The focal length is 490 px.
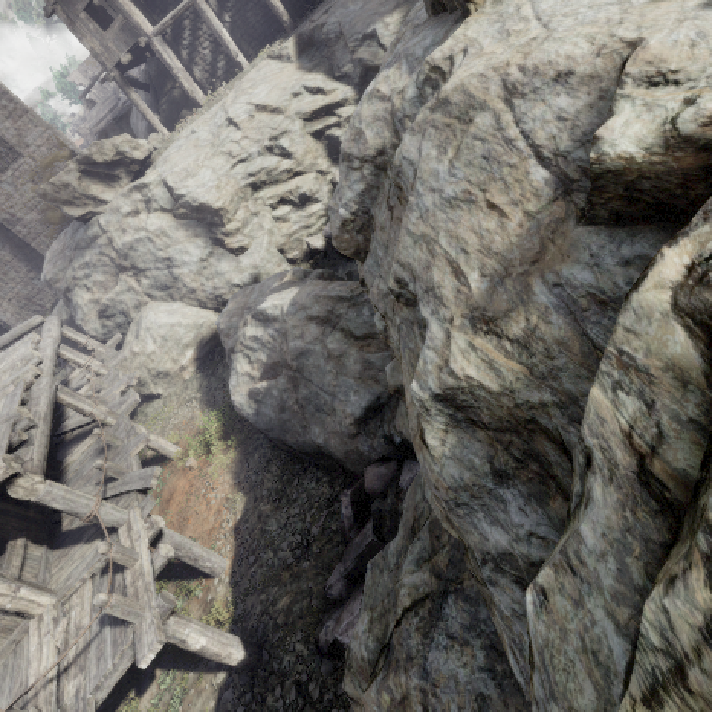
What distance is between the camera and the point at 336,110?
15906mm

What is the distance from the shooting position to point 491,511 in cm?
306

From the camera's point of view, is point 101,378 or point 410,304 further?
point 101,378

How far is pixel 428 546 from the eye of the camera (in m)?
5.41

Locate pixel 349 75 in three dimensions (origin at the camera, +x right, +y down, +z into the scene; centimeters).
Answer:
(-24, -952, 1562)

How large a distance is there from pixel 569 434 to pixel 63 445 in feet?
53.7

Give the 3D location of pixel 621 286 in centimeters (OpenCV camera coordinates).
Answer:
(124, -34, 231)

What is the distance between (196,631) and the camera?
8.65 meters

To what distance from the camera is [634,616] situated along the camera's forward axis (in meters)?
1.44

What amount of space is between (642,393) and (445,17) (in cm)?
504

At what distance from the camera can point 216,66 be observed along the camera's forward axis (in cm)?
2022

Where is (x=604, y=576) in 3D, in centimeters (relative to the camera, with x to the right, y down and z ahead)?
(72, 63, 153)

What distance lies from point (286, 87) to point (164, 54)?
6121mm

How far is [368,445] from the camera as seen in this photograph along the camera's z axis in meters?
9.43

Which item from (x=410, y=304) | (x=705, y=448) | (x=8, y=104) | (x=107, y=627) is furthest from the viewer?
(x=8, y=104)

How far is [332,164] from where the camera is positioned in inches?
662

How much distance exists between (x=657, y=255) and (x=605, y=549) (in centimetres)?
100

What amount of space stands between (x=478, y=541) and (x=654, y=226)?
2021mm

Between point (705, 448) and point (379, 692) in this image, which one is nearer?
point (705, 448)

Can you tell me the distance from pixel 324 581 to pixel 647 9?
9.49 m

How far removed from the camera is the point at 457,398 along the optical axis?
10.1 ft

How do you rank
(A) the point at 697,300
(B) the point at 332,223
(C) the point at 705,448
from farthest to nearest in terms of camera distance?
(B) the point at 332,223
(A) the point at 697,300
(C) the point at 705,448

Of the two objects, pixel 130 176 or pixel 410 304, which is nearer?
pixel 410 304
